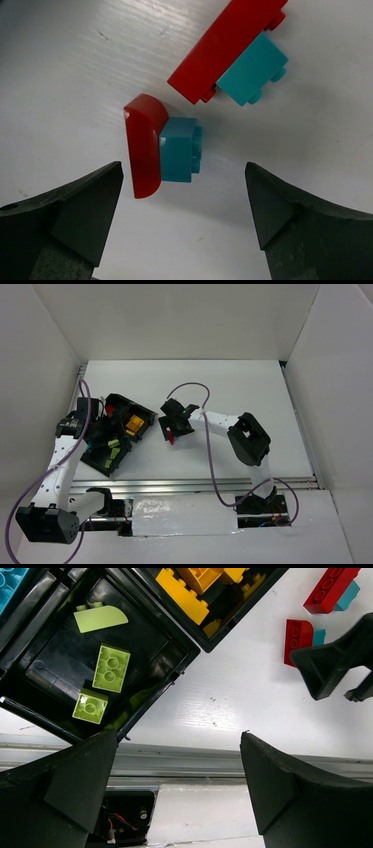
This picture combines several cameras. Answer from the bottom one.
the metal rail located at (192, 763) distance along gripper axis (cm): 9.3
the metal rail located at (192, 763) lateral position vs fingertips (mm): right by 15
